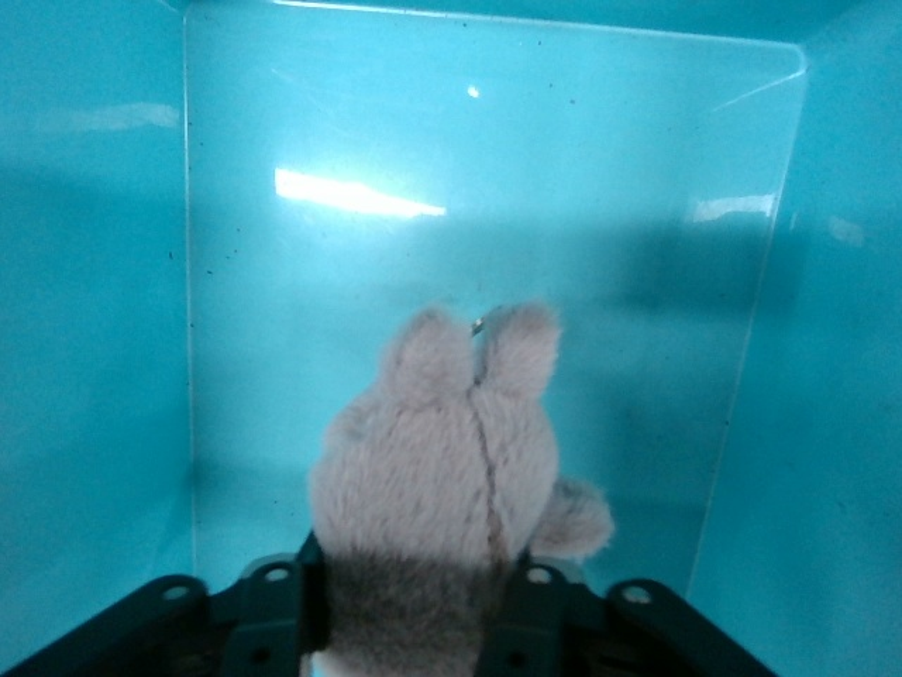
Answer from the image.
Against the plush toy, is the blue container near [245, 182] positioned right or left in this shot?
left
To get the blue container near [245, 182] onto the plush toy, is the required image direction down or up?
down
Say the robot moves its gripper 21 millimeters forward in the direction it's pointing. Would the fingertips end up past where they'd be level with the blue container near [245, 182]?
No
